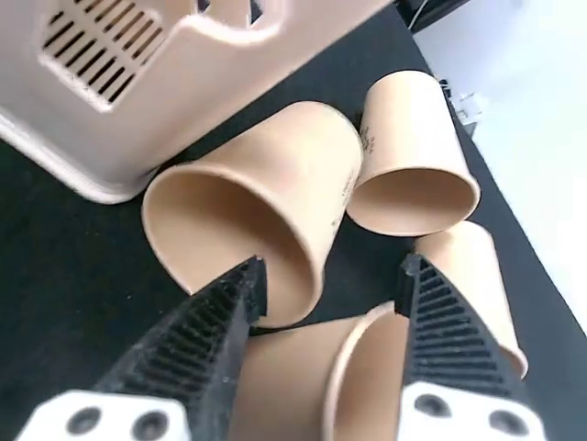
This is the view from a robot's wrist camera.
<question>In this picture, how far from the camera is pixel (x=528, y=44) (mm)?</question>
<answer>I'd estimate 1194 mm.</answer>
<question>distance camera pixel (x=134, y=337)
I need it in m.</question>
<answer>0.170 m.</answer>
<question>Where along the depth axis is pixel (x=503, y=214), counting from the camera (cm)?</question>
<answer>It's about 44.0 cm away.</answer>
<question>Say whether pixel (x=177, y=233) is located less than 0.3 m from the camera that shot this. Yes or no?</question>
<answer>Yes.</answer>
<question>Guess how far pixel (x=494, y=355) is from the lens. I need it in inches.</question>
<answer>It's 3.6 in away.</answer>
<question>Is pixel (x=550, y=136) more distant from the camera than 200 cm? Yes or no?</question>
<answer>No.</answer>
